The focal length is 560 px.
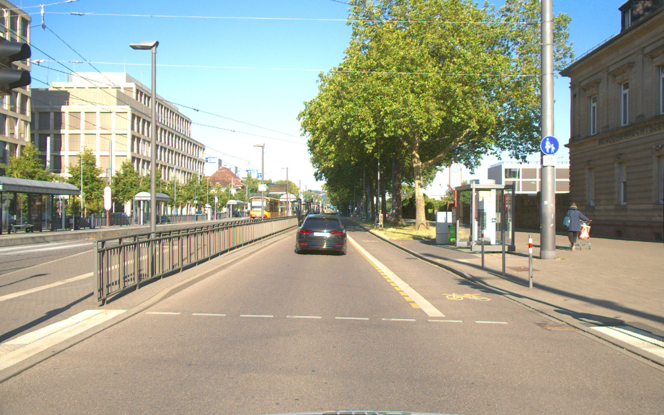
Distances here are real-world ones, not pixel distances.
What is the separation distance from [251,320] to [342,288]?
3.68 meters

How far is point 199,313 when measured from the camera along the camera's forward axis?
821 centimetres

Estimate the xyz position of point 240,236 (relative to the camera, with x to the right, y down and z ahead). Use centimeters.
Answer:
(-357, 112, 2060)

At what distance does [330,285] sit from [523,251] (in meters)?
11.0

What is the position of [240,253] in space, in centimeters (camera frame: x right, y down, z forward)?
(-319, 154, 1836)

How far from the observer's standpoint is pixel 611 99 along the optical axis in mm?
29713

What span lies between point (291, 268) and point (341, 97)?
21.8m

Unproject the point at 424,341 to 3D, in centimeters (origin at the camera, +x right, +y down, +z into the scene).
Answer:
(104, 156, 664)

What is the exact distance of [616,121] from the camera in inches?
1149

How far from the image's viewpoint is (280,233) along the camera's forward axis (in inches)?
1366

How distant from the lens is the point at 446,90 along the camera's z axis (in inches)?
1415

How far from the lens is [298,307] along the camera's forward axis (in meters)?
8.84

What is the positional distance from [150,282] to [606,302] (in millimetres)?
8451

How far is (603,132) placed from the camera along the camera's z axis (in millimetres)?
29946

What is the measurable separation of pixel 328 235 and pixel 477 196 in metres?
7.29

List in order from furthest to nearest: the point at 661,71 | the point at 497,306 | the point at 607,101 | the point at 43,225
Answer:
1. the point at 43,225
2. the point at 607,101
3. the point at 661,71
4. the point at 497,306

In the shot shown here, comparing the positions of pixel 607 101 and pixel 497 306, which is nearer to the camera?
pixel 497 306

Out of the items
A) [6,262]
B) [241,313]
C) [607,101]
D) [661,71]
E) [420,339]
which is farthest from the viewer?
[607,101]

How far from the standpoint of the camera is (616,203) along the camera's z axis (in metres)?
29.0

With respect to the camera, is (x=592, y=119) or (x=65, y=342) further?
(x=592, y=119)

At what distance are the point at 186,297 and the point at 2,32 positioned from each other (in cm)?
539

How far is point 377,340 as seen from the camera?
657cm

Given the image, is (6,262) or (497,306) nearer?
(497,306)
